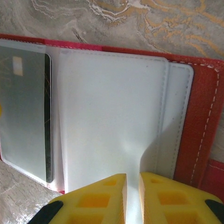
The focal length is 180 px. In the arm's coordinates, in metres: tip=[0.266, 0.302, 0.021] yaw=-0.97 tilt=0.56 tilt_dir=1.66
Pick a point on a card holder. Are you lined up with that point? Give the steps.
Card holder: at (206, 117)
Going straight down, the gripper lands at: (134, 181)
Offset right in the picture ≈ 0.032 m
Offset up in the picture ≈ 0.036 m
Picture right, in the arm's axes = (cos(yaw), sin(yaw)) = (cos(-0.97), sin(-0.97)) = (0.565, -0.825)
Picture up, in the arm's axes = (-sin(yaw), cos(yaw)) = (0.825, 0.565)
Move = offset right × picture right + offset up × picture up = 0.032 × (0.565, -0.825) + 0.036 × (0.825, 0.565) = (0.048, -0.006) m
Target = tip + move = (0.266, 0.302) + (0.048, -0.006) = (0.314, 0.296) m
Length of the move = √(0.048² + (-0.006)²) = 0.048 m
Lined up (within 0.02 m)? 0.048 ≥ 0.02, so no
